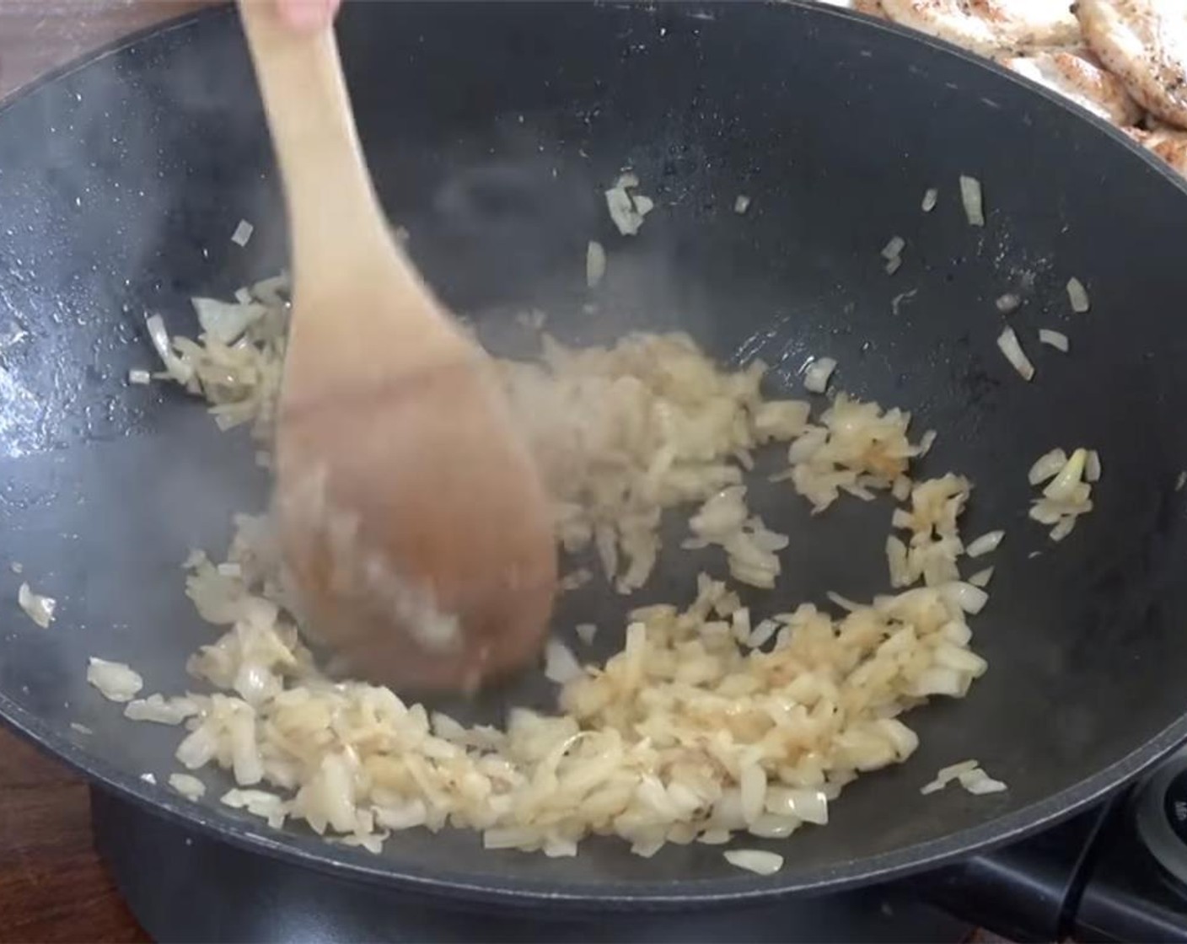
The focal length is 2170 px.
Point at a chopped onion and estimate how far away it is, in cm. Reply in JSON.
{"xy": [226, 319], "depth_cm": 55.3}
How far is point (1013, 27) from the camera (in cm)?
64.6
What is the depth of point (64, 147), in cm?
50.7
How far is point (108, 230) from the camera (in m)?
0.525
